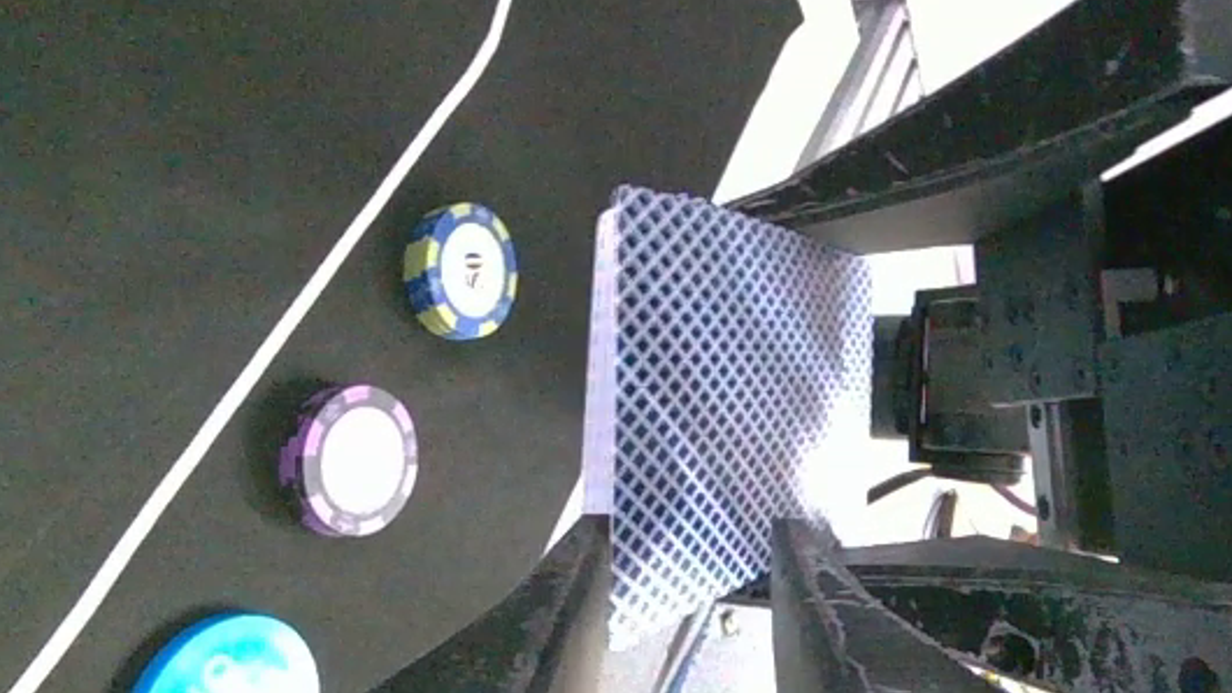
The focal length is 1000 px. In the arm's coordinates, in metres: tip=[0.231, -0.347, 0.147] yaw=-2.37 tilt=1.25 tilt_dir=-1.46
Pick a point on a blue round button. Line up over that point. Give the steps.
Blue round button: pixel (235, 675)
Where the gripper would land: (654, 527)
Offset right in the image ~ 0.023 m, after correcting for the viewing angle (in raw pixels, the point is left of the landing spot)
Offset up in the image ~ -0.048 m
Image right, in the arm's axes = (cos(yaw), sin(yaw)) = (cos(-2.37), sin(-2.37)) = (-0.717, -0.697)
Image up, in the arm's axes = (-sin(yaw), cos(yaw)) = (0.697, -0.717)
Move = offset right * image right + offset up * image up = 0.023 * (-0.717, -0.697) + (-0.048) * (0.697, -0.717) = (-0.050, 0.018) m
Target = tip + move = (0.231, -0.347) + (-0.050, 0.018) = (0.181, -0.329) m
Distance to move = sqrt((-0.050)**2 + 0.018**2) = 0.053 m
Lined up before the move (within 0.02 m)? 0.053 >= 0.02, so no
